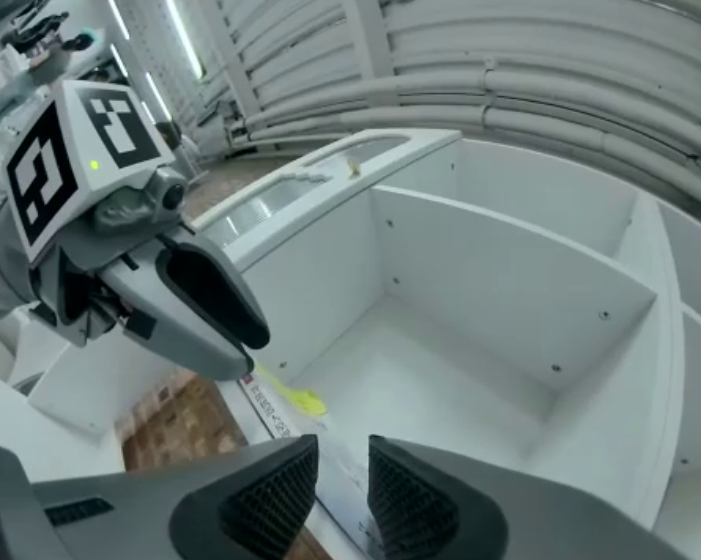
Question: how far is pixel (174, 304) from pixel (509, 449) in real life
(Unit: cm)
Answer: About 42.7 centimeters.

Question: distance from the spot at (337, 483) to pixel (334, 145), in cm?
Answer: About 68.0 centimeters.

Question: Tell me if pixel (218, 351) is nearer to the camera than 5 centimeters.
Answer: No

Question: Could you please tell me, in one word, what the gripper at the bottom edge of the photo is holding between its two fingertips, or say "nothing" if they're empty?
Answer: Nothing

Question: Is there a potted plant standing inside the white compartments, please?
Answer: No, there isn't one.

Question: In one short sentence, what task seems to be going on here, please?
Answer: Two grippers seem to be handling a long white item with printed text beside a white shelving unit.

